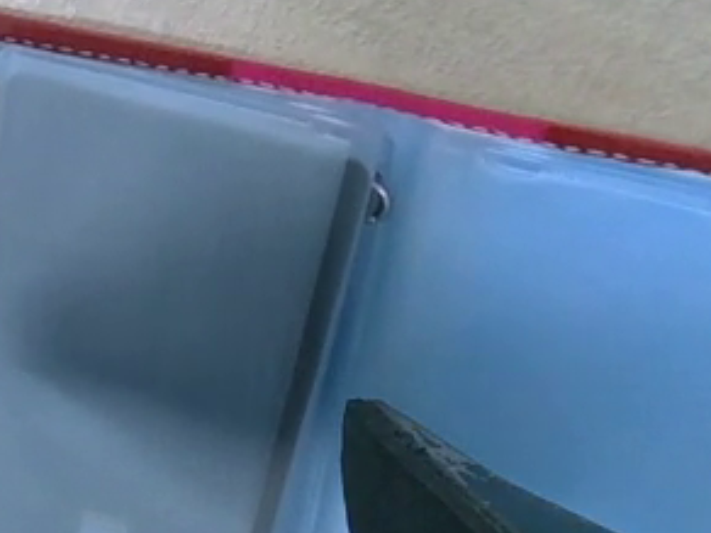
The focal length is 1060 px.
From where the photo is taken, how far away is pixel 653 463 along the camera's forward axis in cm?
15.8

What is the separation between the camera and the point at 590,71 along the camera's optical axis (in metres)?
0.15

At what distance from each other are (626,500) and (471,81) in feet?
0.21

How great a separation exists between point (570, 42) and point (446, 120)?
18 millimetres

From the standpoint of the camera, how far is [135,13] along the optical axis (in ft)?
0.50

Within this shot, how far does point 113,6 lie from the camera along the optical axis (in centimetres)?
15.1

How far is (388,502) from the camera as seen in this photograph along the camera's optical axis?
12.7 cm

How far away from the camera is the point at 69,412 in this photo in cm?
16.6

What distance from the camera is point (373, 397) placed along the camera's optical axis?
161 millimetres

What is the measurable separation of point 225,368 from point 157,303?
0.01m

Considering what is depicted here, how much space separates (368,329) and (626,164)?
0.136ft

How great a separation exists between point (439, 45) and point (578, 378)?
1.96 inches

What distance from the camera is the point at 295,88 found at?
0.495 ft

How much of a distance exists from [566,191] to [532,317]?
0.02 metres

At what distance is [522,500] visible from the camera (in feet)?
0.36

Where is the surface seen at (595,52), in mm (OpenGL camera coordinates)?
(30, 28, -146)

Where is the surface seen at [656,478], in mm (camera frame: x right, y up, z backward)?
(41, -29, -159)

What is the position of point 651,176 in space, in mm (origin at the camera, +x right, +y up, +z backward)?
(37, 12, -145)
